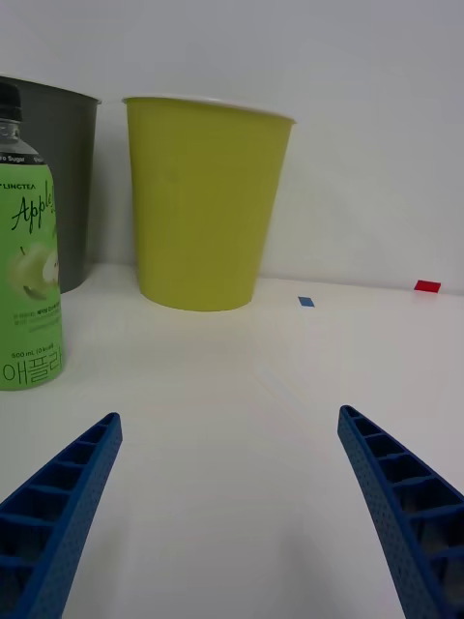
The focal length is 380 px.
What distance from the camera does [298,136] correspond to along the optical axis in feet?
1.798

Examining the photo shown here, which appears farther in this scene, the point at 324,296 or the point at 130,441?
the point at 324,296

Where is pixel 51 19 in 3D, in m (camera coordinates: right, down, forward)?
(-0.224, -0.363, 0.470)

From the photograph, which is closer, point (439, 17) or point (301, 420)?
point (301, 420)

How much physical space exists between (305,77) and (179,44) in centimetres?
17.4

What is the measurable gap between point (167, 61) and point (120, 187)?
180 mm

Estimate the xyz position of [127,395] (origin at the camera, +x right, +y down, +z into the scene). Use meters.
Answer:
(-0.081, 0.066, 0.296)

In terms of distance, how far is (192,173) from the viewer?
0.396 m

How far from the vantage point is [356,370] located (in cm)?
37.0

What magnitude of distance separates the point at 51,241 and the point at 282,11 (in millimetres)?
442

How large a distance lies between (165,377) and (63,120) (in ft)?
0.936

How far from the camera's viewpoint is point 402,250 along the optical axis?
63.1 centimetres

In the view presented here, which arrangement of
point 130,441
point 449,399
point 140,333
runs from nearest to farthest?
point 130,441 < point 449,399 < point 140,333

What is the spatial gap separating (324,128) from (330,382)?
0.387 m

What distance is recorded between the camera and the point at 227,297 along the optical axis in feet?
1.557

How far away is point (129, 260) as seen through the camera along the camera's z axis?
2.019 feet

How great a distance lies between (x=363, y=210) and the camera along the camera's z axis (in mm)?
600

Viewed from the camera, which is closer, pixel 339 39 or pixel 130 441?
pixel 130 441

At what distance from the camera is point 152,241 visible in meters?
0.450

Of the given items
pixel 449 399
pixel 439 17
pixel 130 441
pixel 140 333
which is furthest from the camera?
pixel 439 17

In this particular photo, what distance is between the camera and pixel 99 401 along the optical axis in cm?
28.3

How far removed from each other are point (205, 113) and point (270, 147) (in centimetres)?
8.1

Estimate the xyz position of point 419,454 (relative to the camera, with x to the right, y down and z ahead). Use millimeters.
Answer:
(134, 102, 267)
